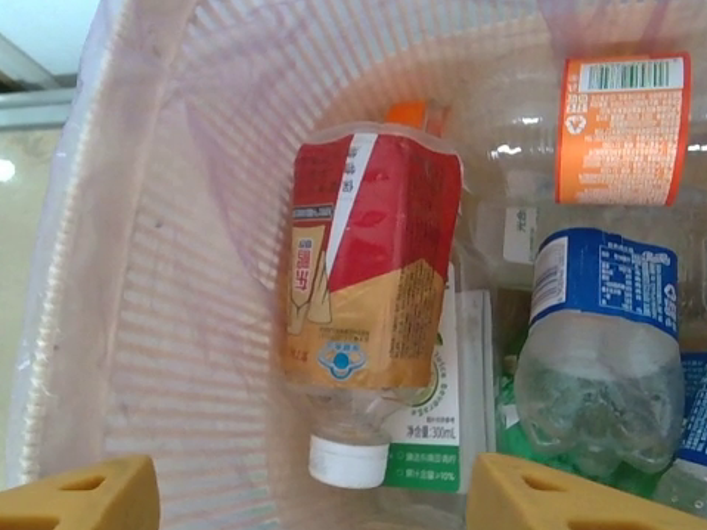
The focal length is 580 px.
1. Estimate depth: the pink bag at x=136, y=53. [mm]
153mm.
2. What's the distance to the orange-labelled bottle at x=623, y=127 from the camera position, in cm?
21.7cm.
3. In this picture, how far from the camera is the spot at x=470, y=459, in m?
0.237m.
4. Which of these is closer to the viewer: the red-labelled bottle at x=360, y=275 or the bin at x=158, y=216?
The bin.
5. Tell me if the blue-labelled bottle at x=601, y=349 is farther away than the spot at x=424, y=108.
No.
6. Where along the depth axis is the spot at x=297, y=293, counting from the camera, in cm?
21.7cm.
